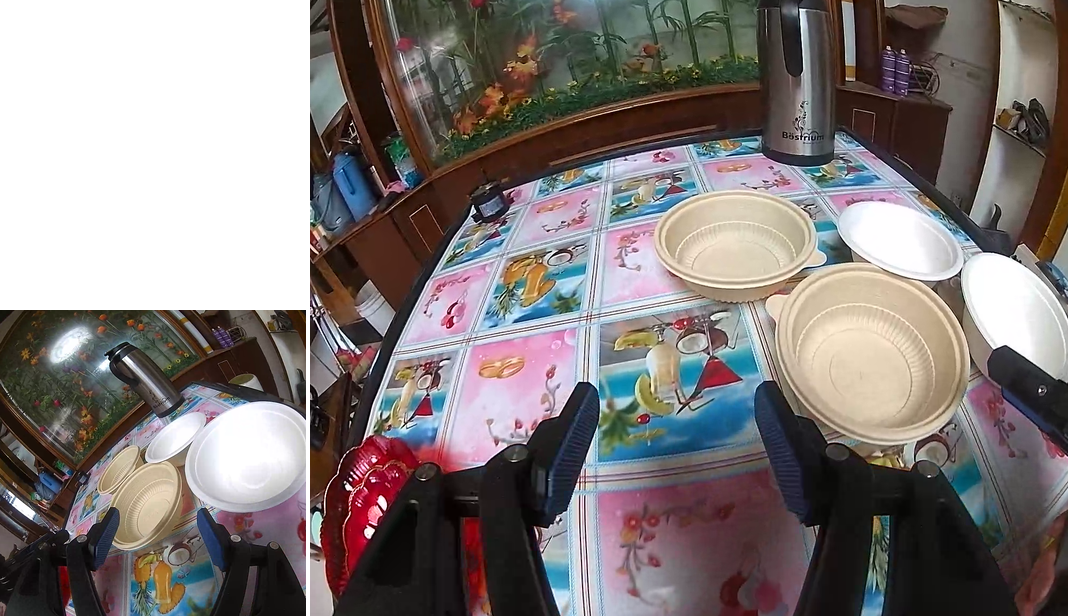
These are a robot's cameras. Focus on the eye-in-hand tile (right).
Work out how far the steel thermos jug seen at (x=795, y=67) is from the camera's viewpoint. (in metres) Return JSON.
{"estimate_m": 0.337}
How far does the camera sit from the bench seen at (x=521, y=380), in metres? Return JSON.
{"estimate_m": 0.257}
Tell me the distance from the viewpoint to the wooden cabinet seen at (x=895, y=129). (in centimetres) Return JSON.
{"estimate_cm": 105.5}
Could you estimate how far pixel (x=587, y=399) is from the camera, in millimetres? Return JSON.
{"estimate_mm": 106}
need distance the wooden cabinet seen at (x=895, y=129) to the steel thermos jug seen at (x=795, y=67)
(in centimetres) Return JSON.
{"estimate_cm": 113.1}
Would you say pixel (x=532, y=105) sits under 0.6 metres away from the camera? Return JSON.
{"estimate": false}
